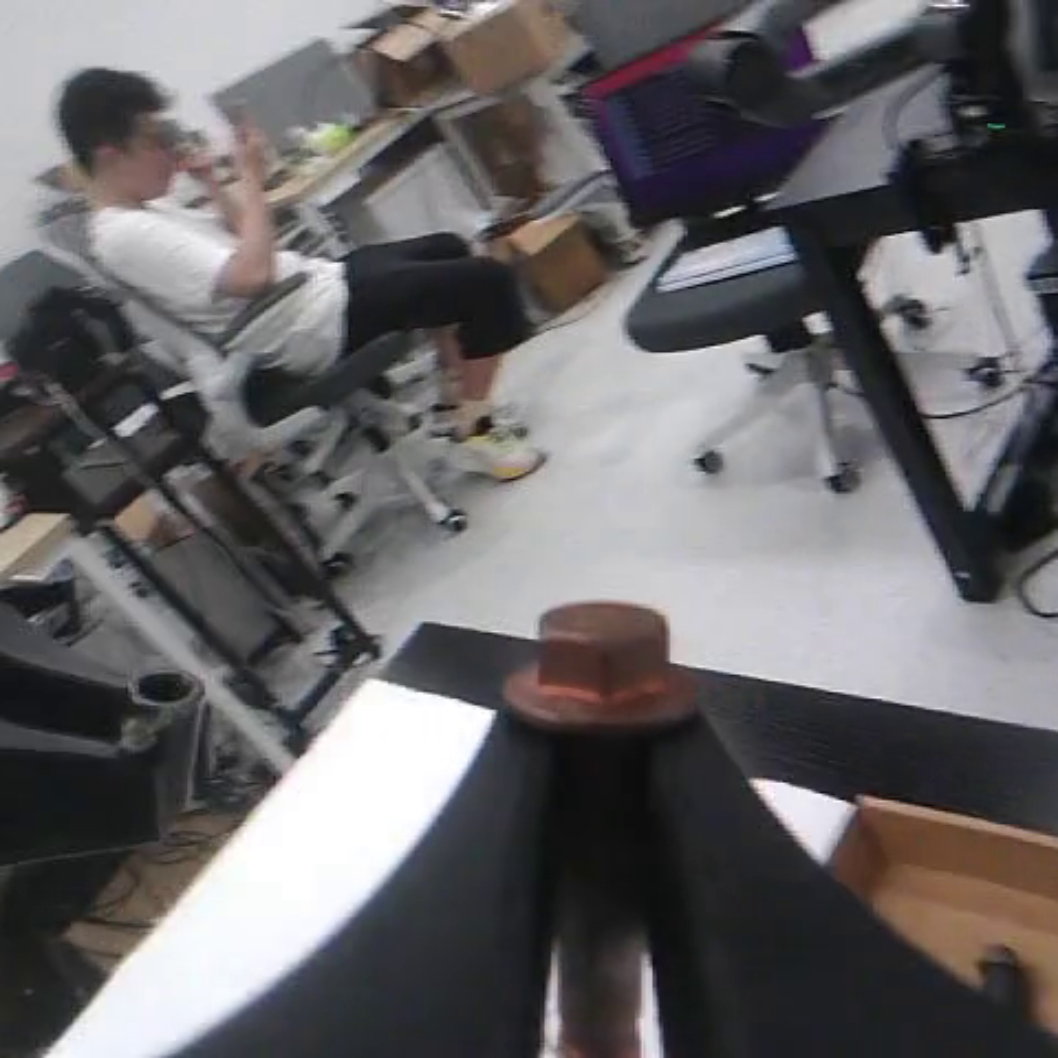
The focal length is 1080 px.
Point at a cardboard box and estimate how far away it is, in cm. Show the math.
Location: (552, 252)
Edge pixels: (528, 223), (578, 298)
Apparent span = √((578 − 528)² + (298 − 223)²) = 90 px
True span ≈ 27.6 cm
Depth = focal length × true span / apparent span = 1080 × 27.6 / 90 = 331.2 cm
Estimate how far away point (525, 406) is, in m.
3.06
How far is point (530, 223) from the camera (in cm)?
336.0
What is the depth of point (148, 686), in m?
0.30
